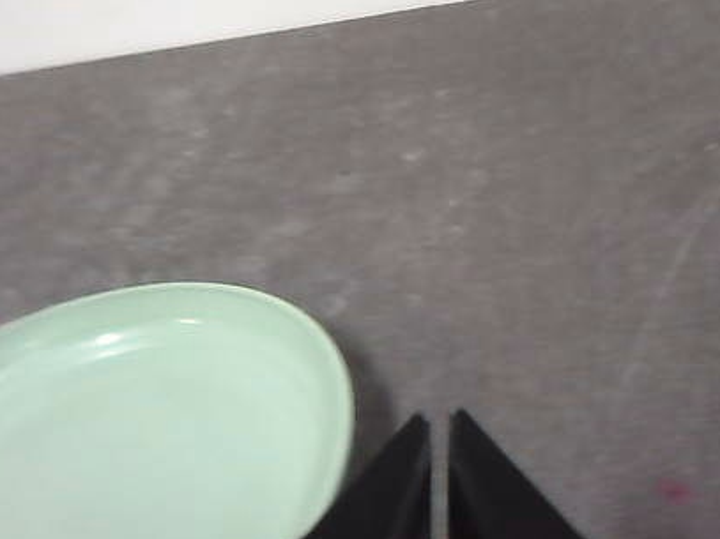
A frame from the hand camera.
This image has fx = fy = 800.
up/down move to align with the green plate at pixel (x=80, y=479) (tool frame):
down 110 mm
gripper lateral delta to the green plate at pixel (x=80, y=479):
left 128 mm
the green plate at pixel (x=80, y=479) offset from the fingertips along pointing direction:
134 mm
